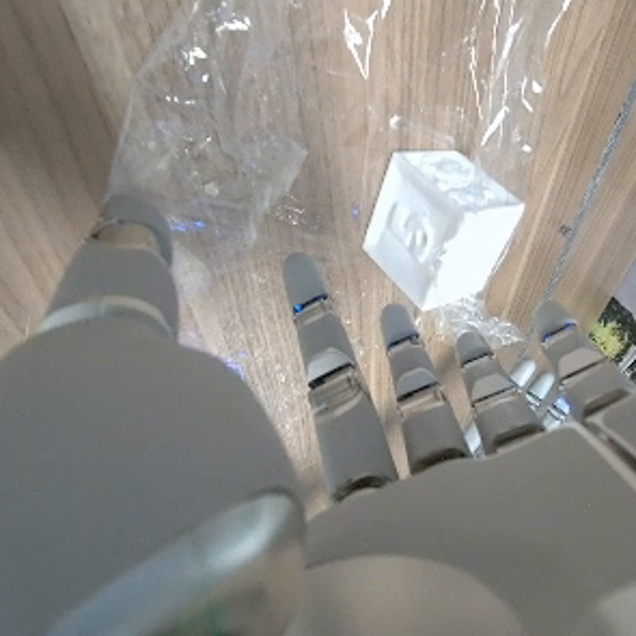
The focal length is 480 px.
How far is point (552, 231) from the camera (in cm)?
44.5
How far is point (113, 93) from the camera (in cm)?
14.3
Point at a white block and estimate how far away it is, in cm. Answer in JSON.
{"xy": [445, 214], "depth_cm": 22.5}
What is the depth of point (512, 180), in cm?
33.4
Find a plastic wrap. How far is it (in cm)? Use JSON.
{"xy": [350, 50], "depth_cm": 18.5}
